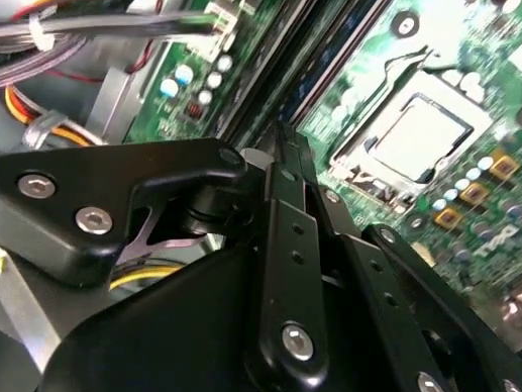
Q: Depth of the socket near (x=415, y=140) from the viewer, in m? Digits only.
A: 0.187
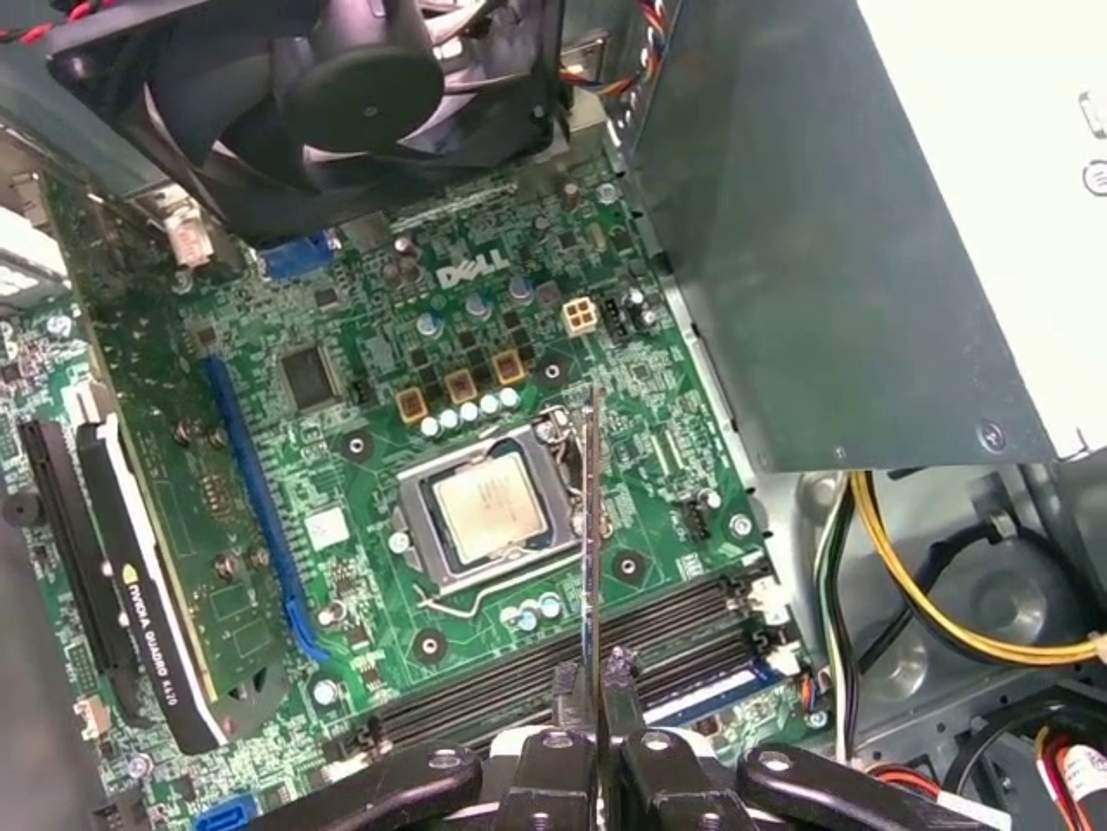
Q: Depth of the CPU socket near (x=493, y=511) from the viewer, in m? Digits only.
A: 0.238
